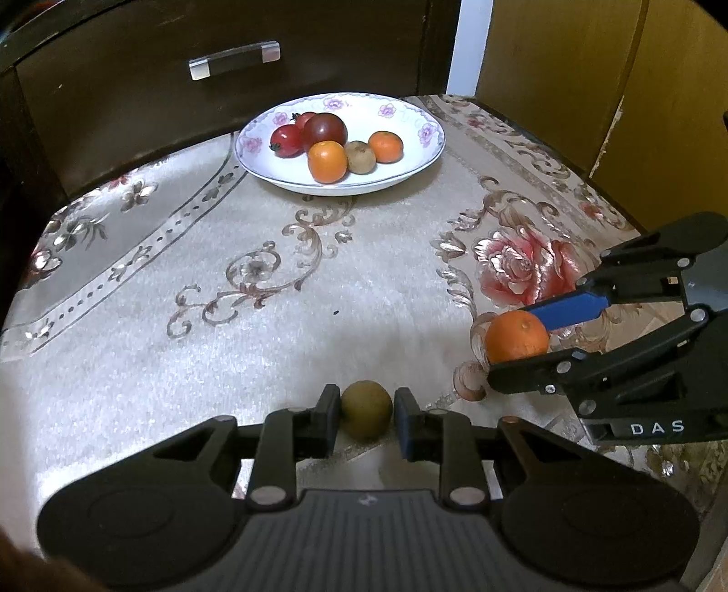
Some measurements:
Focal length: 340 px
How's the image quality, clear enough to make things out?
Yes, it's reasonably sharp and evenly lit, though the dark cabinet areas lose some detail.
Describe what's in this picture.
A black gripper holds a round brownish-green item over a table with a floral cloth, while another black gripper on the right holds an orange one and a floral-rimmed plate of small round fruits sits at the back.
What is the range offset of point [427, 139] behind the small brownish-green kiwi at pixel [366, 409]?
around 13.4 cm
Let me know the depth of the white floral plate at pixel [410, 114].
around 29.3 cm
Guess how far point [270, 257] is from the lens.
around 22.2 cm
